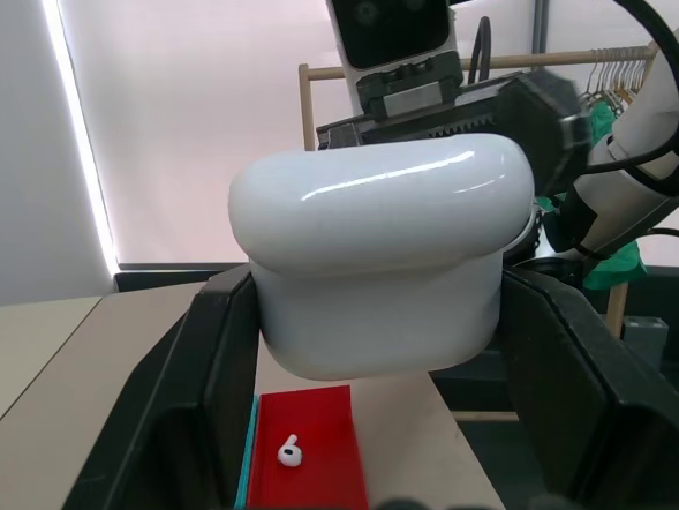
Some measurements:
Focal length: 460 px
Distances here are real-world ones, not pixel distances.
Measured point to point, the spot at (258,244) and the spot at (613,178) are 29.3 cm apart.
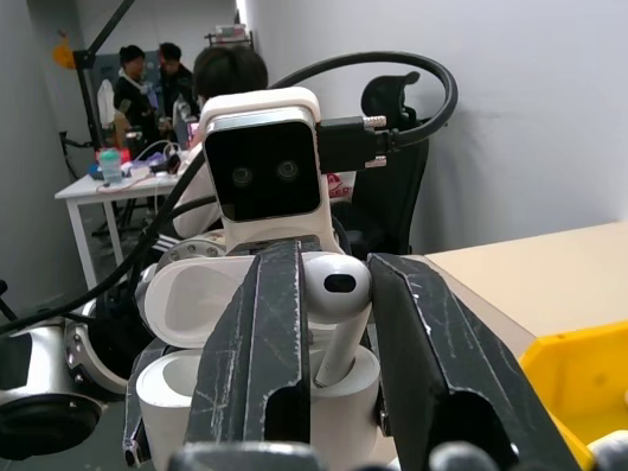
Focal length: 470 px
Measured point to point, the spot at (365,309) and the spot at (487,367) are 3.8 cm apart.
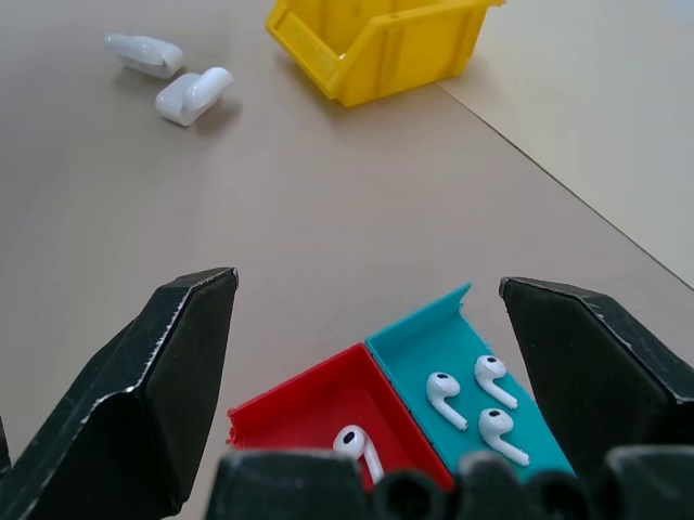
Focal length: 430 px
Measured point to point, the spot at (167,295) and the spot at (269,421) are 14.3 cm apart.
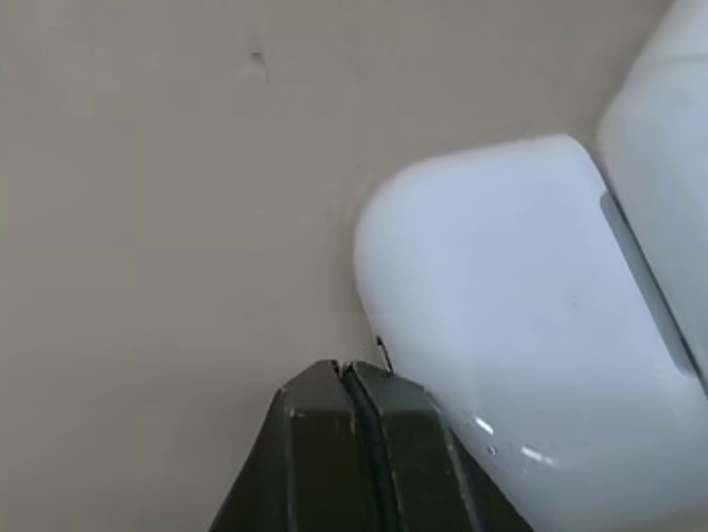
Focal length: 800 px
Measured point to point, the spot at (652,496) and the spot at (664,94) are 4.3 cm apart.
